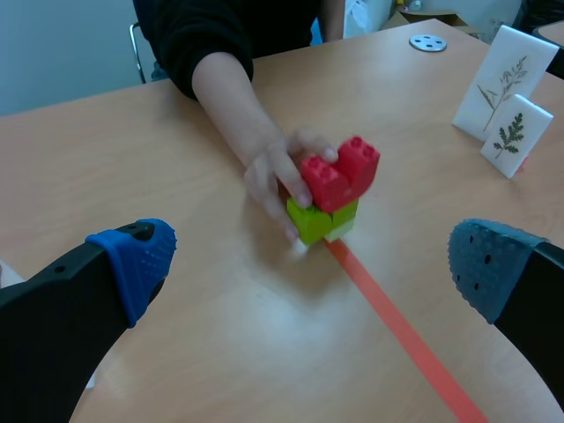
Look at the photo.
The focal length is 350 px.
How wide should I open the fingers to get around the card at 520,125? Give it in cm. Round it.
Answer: About 6 centimeters across.
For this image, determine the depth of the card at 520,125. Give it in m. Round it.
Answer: 0.43 meters.
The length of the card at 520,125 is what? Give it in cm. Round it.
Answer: About 9 centimeters, I think.
